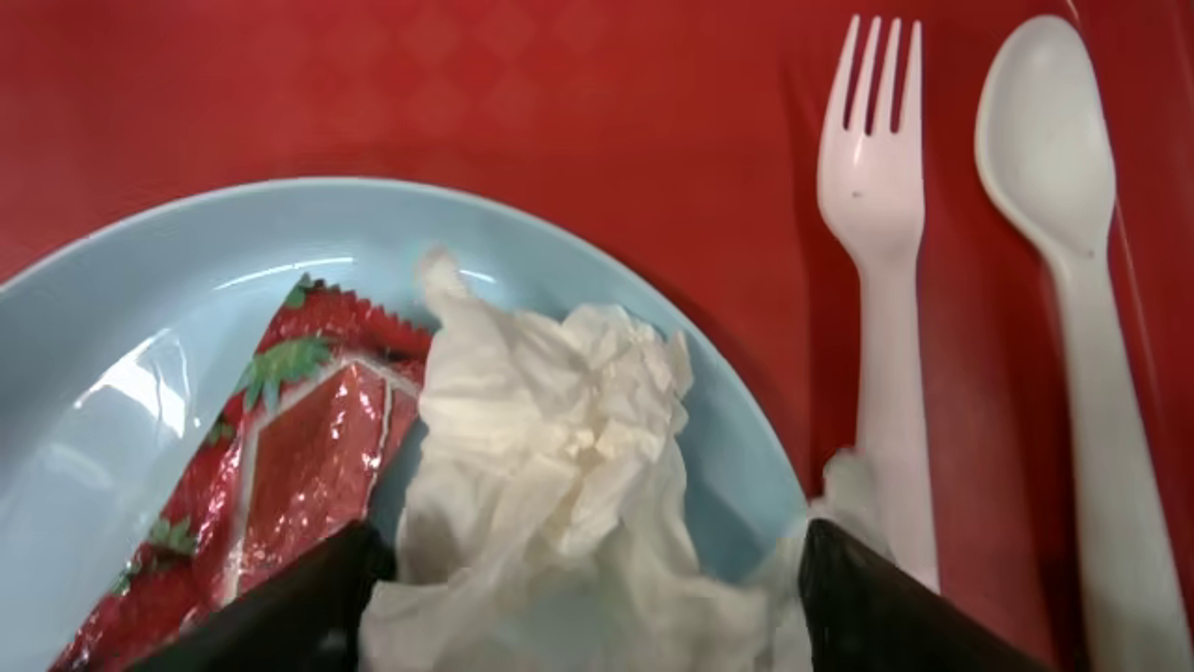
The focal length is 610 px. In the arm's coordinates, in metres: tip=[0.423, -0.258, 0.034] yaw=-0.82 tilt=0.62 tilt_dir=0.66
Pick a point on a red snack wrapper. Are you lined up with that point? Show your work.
Red snack wrapper: pixel (280, 448)
Going straight down, the gripper lands at: (592, 548)
Gap right in the picture: about -0.057 m
Gap up in the picture: about 0.015 m
Picture right, in the arm's axes = (cos(yaw), sin(yaw)) = (cos(-0.82), sin(-0.82)) = (0.682, -0.731)
Picture up, in the arm's axes = (-sin(yaw), cos(yaw)) = (0.731, 0.682)
Move = gap right * picture right + gap up * picture up = -0.057 * (0.682, -0.731) + 0.015 * (0.731, 0.682) = (-0.028, 0.052) m
New position = tip + move = (0.423, -0.258) + (-0.028, 0.052) = (0.395, -0.206) m
Distance to move = sqrt((-0.028)^2 + 0.052^2) = 0.059 m
Lined up (within 0.02 m)? 0.059 >= 0.02, so no
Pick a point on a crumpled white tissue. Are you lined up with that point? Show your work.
Crumpled white tissue: pixel (541, 469)
Going straight down, the gripper lands at: (592, 548)
Gap right in the picture: about -0.008 m
Gap up in the picture: about 0.013 m
Picture right, in the arm's axes = (cos(yaw), sin(yaw)) = (cos(-0.82), sin(-0.82)) = (0.682, -0.731)
Picture up, in the arm's axes = (-sin(yaw), cos(yaw)) = (0.731, 0.682)
Move = gap right * picture right + gap up * picture up = -0.008 * (0.682, -0.731) + 0.013 * (0.731, 0.682) = (0.004, 0.015) m
New position = tip + move = (0.423, -0.258) + (0.004, 0.015) = (0.427, -0.243) m
Distance to move = sqrt(0.004^2 + 0.015^2) = 0.016 m
Lined up (within 0.02 m)? 0.016 < 0.02, so yes
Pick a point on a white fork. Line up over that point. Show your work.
White fork: pixel (874, 245)
Going straight down, the gripper lands at: (592, 548)
Gap right in the picture: about 0.066 m
Gap up in the picture: about 0.062 m
Picture right, in the arm's axes = (cos(yaw), sin(yaw)) = (cos(-0.82), sin(-0.82)) = (0.682, -0.731)
Picture up, in the arm's axes = (-sin(yaw), cos(yaw)) = (0.731, 0.682)
Move = gap right * picture right + gap up * picture up = 0.066 * (0.682, -0.731) + 0.062 * (0.731, 0.682) = (0.090, -0.006) m
New position = tip + move = (0.423, -0.258) + (0.090, -0.006) = (0.513, -0.264) m
Distance to move = sqrt(0.090^2 + (-0.006)^2) = 0.090 m
Lined up already (within 0.02 m)? 0.090 >= 0.02, so no
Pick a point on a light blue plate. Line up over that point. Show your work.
Light blue plate: pixel (112, 374)
Going straight down, the gripper lands at: (592, 548)
Gap right in the picture: about -0.099 m
Gap up in the picture: about 0.029 m
Picture right, in the arm's axes = (cos(yaw), sin(yaw)) = (cos(-0.82), sin(-0.82)) = (0.682, -0.731)
Picture up, in the arm's axes = (-sin(yaw), cos(yaw)) = (0.731, 0.682)
Move = gap right * picture right + gap up * picture up = -0.099 * (0.682, -0.731) + 0.029 * (0.731, 0.682) = (-0.046, 0.092) m
New position = tip + move = (0.423, -0.258) + (-0.046, 0.092) = (0.377, -0.166) m
Distance to move = sqrt((-0.046)^2 + 0.092^2) = 0.103 m
Lined up already (within 0.02 m)? 0.103 >= 0.02, so no
